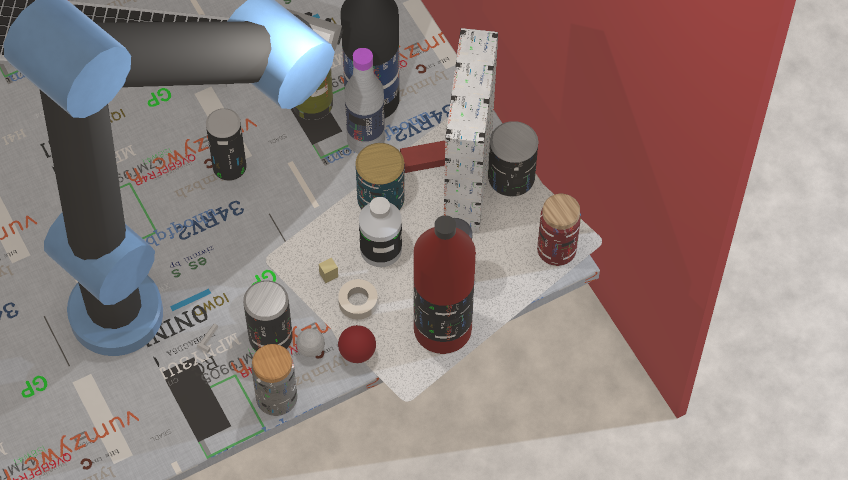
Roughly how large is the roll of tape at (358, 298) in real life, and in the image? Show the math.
Physical size: about 6.4 cm
Opposite edges: (358, 279), (358, 319)
Apparent size = 319 - 279 = 40 px
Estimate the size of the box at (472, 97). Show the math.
Physical size: about 29.3 cm
Opposite edges: (458, 217), (481, 30)
Apparent size = sqrt((481 - 458)^2 + (217 - 30)^2) = 188 px
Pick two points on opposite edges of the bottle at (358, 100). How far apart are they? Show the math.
Physical size: about 5.8 cm
Opposite edges: (345, 101), (383, 100)
Apparent size = sqrt((383 - 345)^2 + (101 - 100)^2) = 38 px
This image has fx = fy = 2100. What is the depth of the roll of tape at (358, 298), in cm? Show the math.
Distance from the camera = focal length * physical size / apparent size = 2100 * 6.4 / 40 = 336.0 cm
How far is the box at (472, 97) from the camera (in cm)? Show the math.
Distance from the camera = focal length * physical size / apparent size = 2100 * 29.3 / 188 = 327.3 cm
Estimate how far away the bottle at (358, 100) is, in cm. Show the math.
Distance from the camera = focal length * physical size / apparent size = 2100 * 5.8 / 38 = 320.5 cm
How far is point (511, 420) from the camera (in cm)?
392.4
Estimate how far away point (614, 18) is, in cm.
335.7
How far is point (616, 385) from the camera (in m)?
3.960
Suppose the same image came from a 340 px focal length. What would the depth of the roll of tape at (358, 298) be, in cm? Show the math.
Distance from the camera = focal length * physical size / apparent size = 340 * 6.4 / 40 = 54.4 cm
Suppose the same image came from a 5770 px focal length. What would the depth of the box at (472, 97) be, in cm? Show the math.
Distance from the camera = focal length * physical size / apparent size = 5770 * 29.3 / 188 = 899.3 cm
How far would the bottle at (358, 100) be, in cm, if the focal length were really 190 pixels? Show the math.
Distance from the camera = focal length * physical size / apparent size = 190 * 5.8 / 38 = 29.0 cm
